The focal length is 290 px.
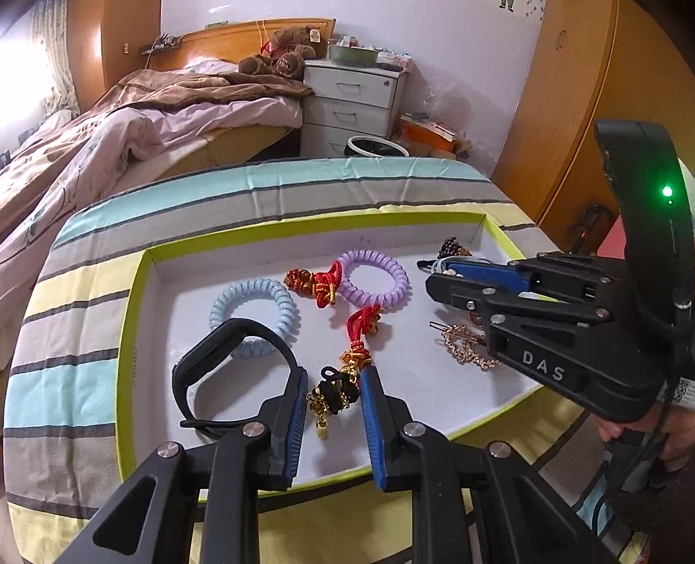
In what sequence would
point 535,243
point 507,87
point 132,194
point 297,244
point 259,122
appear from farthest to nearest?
point 507,87 → point 259,122 → point 535,243 → point 132,194 → point 297,244

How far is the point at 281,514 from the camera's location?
0.316 feet

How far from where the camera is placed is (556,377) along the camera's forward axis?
0.079 meters

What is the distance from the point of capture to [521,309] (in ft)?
0.368

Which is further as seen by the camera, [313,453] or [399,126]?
[399,126]

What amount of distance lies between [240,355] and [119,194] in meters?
0.267

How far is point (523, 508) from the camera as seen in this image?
4.4 centimetres

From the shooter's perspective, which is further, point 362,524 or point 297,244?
point 297,244

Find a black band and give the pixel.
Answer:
(228, 375)

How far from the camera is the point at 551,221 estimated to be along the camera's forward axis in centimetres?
76.9

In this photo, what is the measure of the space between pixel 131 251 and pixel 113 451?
0.549 ft

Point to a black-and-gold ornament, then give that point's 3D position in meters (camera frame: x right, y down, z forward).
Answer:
(333, 395), at (-0.006, 0.049, 0.115)

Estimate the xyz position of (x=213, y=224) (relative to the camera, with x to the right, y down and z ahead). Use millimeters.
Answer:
(-116, -52, 225)

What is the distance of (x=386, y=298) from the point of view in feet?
0.600

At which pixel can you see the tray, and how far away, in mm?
[132,329], 122 mm

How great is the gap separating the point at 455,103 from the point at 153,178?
144.2 cm

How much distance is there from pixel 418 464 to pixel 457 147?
1.567 meters

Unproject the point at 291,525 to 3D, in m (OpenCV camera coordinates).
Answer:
(-0.025, 0.112, 0.093)

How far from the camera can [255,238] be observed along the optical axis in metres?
0.183

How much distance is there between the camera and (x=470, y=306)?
147 mm
